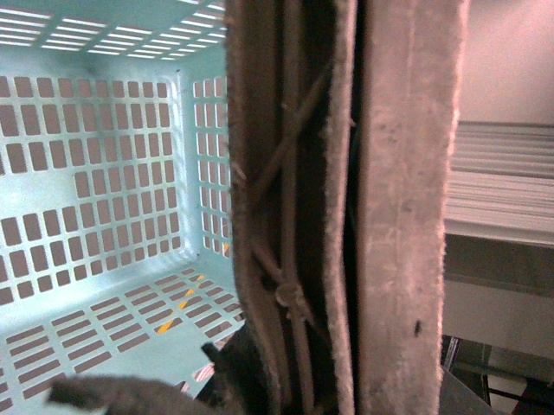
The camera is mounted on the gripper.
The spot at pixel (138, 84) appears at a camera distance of thirty centimetres.
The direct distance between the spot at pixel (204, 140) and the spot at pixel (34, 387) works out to twenty-three centimetres.
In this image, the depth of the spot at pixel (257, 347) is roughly eight centimetres.
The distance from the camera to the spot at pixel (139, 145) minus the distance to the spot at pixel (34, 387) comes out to eight centimetres.
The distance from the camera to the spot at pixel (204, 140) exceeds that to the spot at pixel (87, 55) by six centimetres.
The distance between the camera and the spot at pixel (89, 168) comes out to twenty-nine centimetres.
